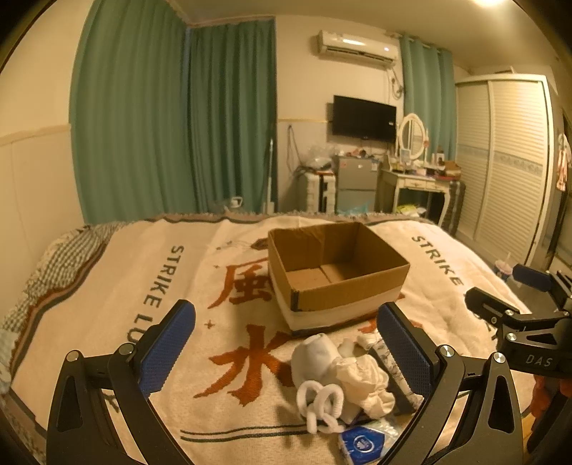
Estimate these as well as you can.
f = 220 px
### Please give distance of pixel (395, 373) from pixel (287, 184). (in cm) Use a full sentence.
Between pixel (395, 373) and pixel (287, 184), the distance is 216.4 cm.

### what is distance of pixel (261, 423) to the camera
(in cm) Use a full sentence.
From where the picture was taken, pixel (261, 423) is about 19.3 cm away.

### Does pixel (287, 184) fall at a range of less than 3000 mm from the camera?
yes

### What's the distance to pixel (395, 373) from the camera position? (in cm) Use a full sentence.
Seen from the camera, pixel (395, 373) lies at a depth of 20.6 cm.

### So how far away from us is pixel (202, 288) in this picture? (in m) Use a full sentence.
From the lens, pixel (202, 288) is about 0.440 m away.

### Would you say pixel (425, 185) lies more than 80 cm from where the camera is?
yes

